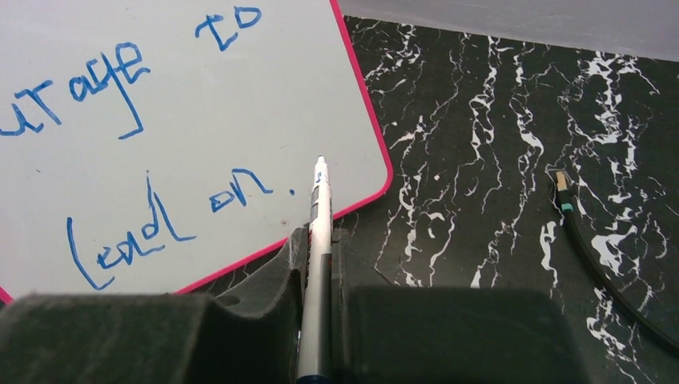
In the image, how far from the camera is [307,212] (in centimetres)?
33.2

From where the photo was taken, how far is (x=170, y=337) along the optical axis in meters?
0.032

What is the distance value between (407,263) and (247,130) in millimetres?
194

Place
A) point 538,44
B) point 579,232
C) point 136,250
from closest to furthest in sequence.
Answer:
point 136,250
point 579,232
point 538,44

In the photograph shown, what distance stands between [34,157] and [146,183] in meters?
0.076

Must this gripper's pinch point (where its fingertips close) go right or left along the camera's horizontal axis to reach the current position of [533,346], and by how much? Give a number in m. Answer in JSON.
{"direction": "right", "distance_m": 0.025}

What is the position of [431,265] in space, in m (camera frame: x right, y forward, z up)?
(0.089, 0.336, -0.067)

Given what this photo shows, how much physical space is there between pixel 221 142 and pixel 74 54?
11.5 cm

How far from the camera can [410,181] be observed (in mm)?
384

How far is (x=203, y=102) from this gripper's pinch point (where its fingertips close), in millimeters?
185

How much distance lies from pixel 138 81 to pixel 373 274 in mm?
253

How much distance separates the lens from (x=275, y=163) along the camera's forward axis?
1.011ft

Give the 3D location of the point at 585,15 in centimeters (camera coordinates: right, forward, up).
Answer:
(31.2, 43.6, 22.9)

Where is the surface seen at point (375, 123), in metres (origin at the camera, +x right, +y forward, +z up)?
(0.033, 0.323, 0.067)

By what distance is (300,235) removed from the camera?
0.429 ft

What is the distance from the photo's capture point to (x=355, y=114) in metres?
0.315

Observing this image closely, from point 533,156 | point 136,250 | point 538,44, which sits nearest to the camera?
point 136,250

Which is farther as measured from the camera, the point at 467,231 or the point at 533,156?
the point at 533,156

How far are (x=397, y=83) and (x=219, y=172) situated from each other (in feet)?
0.904

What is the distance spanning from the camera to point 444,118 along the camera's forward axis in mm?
423

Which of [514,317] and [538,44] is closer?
[514,317]

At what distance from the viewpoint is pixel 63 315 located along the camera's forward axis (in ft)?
0.108

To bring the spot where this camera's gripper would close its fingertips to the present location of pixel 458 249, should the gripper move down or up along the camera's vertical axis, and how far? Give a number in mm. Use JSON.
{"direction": "down", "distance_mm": 35}

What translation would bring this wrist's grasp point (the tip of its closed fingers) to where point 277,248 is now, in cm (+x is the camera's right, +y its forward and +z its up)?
(-5.4, 19.2, -3.4)

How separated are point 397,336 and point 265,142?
28.3 centimetres

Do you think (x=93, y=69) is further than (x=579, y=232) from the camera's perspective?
No

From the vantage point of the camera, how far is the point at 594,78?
1.420ft
